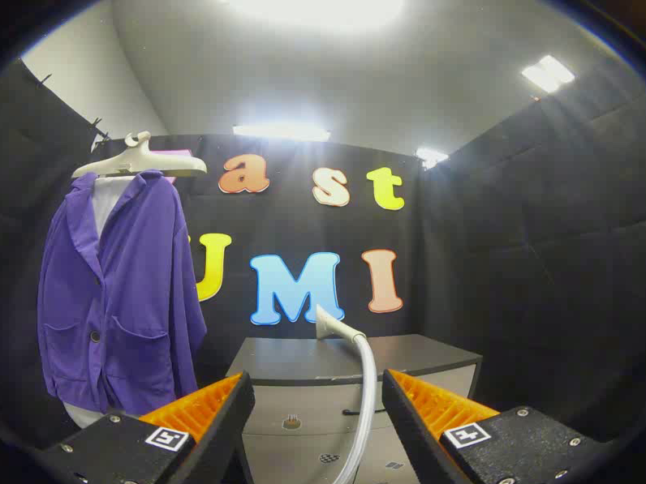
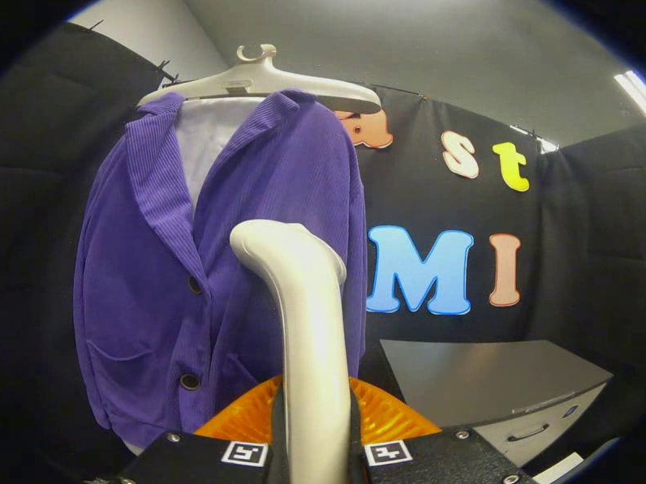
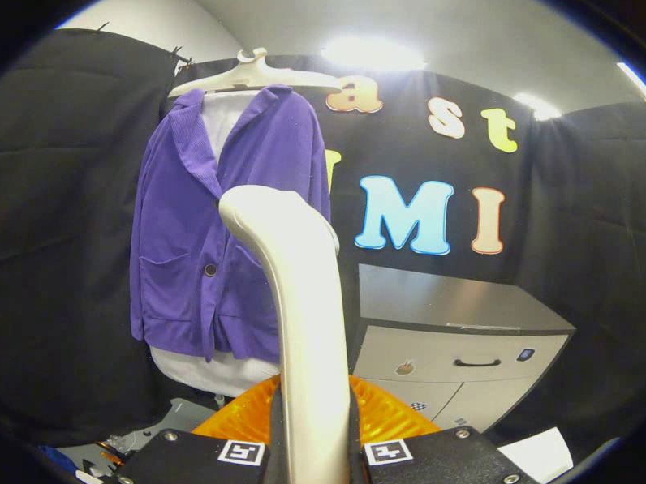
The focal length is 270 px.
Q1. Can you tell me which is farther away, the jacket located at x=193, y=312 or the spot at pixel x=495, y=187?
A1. spot at pixel x=495, y=187

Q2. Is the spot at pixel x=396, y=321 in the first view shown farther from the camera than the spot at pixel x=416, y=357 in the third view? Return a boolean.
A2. True

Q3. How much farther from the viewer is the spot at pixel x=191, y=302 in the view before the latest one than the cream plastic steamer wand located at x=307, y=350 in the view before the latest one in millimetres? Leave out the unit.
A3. 117

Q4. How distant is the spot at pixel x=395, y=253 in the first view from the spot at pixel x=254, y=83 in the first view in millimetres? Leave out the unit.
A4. 2764

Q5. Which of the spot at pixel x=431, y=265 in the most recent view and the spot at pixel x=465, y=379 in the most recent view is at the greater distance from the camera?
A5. spot at pixel x=431, y=265 in the most recent view

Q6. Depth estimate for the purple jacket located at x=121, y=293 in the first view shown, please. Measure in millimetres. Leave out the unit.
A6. 358

